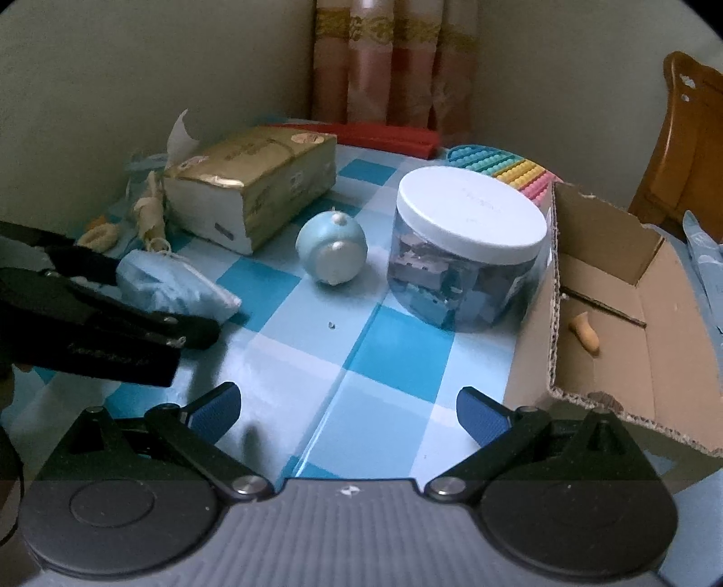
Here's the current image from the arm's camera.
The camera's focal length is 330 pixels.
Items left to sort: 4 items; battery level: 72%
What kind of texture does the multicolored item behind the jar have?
Rows of raised bumps
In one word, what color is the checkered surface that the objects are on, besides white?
Blue
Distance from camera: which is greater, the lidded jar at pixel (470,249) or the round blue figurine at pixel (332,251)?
the round blue figurine
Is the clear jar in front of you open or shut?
Shut with its lid
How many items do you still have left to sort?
4 items
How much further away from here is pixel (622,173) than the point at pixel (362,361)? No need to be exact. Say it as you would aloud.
five hundred ninety-eight millimetres
